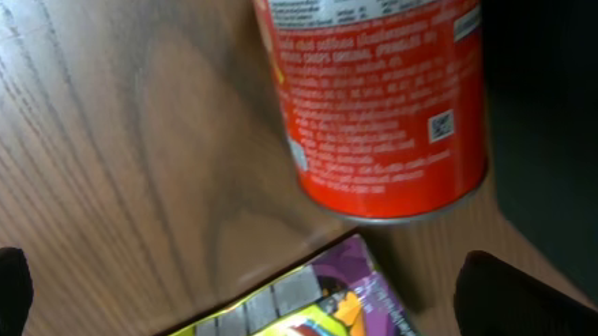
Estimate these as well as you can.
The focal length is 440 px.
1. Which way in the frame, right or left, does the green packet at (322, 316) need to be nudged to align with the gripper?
left
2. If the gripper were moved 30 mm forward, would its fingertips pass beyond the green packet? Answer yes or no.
no
